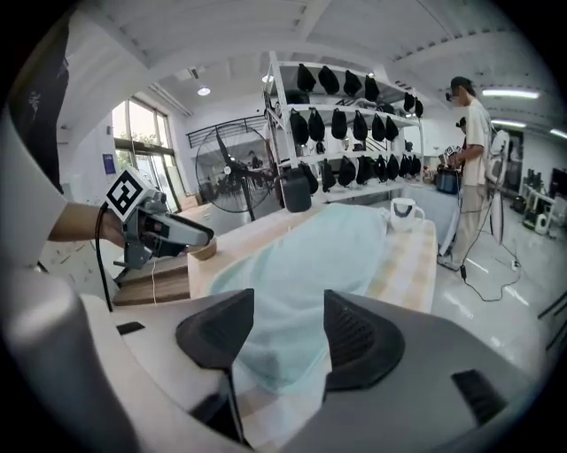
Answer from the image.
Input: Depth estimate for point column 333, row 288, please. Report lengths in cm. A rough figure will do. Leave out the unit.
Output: 23
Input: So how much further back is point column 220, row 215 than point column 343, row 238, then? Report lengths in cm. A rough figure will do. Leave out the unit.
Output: 245
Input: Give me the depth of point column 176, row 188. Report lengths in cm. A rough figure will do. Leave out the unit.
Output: 431
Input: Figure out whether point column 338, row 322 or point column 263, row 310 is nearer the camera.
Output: point column 338, row 322
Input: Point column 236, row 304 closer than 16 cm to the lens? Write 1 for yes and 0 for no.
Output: 1
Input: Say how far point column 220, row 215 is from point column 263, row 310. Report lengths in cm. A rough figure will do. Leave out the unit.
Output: 302
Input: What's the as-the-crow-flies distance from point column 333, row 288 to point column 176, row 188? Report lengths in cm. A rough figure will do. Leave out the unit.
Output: 620
